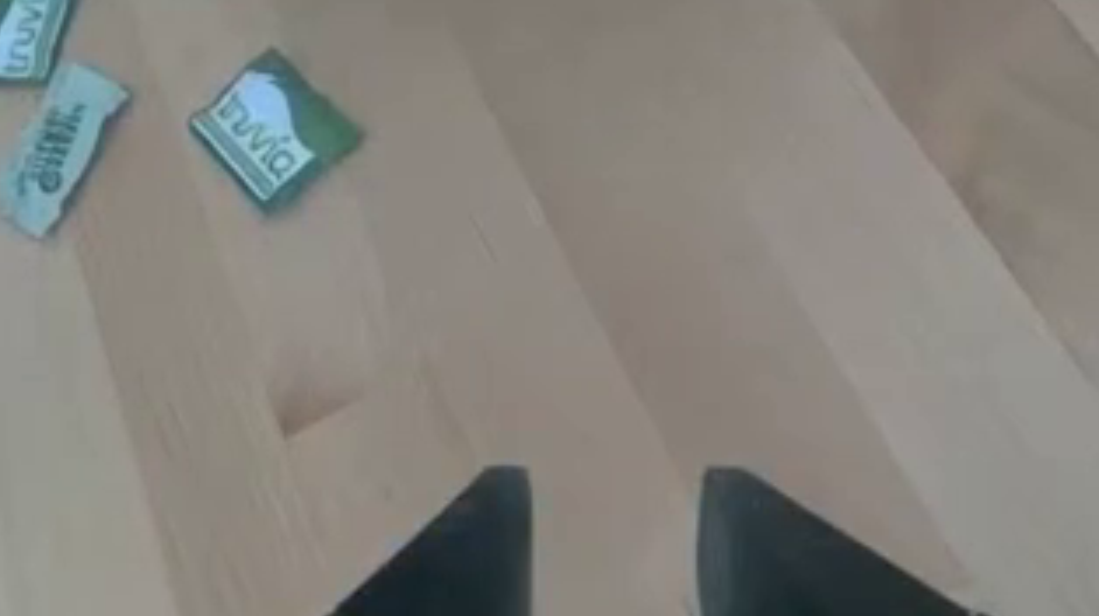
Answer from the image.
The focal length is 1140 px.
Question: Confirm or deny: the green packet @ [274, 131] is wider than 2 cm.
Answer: Yes

